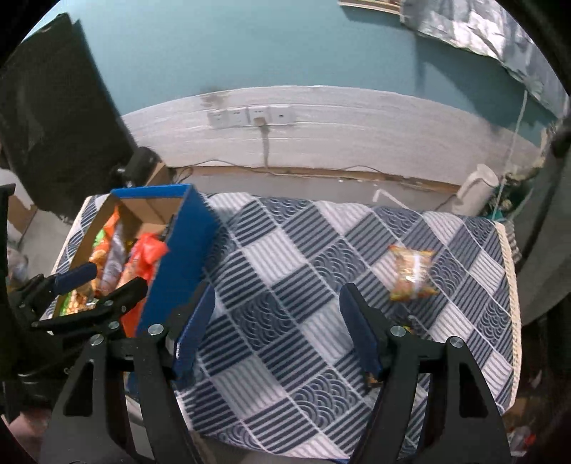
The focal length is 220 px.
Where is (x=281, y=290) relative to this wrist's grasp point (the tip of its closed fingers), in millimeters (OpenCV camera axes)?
(6, 51, 194)

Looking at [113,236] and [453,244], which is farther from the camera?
[453,244]

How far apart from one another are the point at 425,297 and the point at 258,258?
28.5 cm

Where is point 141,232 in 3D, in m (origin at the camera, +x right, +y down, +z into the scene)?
(-0.301, 0.003, 0.428)

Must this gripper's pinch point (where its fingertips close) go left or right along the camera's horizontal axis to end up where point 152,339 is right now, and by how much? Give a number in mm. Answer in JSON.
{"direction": "left", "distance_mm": 50}

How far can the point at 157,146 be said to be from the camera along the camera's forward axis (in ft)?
3.132

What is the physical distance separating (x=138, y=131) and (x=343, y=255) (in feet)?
3.653

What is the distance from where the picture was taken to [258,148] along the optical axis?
2.944 feet

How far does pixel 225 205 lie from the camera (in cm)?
41.7

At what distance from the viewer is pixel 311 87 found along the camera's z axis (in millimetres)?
621

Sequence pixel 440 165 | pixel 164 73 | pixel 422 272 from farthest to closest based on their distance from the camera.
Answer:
pixel 440 165 → pixel 164 73 → pixel 422 272

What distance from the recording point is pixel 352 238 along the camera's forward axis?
352 millimetres

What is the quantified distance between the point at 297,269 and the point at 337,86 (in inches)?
24.37

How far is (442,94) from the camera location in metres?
0.478

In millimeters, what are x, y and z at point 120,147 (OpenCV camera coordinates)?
(-792, -428, 856)

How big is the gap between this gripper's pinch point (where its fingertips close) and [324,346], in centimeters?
20.5

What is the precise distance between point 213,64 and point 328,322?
826mm

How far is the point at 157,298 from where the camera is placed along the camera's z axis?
0.758 feet

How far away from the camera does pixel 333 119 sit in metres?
0.707

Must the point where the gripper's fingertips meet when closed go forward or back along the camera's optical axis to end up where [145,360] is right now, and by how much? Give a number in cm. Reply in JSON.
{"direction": "back", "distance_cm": 7.0}

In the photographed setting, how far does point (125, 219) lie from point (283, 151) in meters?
0.680

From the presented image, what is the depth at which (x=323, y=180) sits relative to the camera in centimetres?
93.2

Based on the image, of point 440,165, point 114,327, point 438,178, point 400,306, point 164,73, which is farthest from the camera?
point 438,178

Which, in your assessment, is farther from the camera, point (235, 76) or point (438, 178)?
point (438, 178)

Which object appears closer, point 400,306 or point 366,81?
point 400,306

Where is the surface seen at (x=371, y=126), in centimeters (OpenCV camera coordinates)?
(34.9, -38.6, 69.2)

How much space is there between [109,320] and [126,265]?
238 millimetres
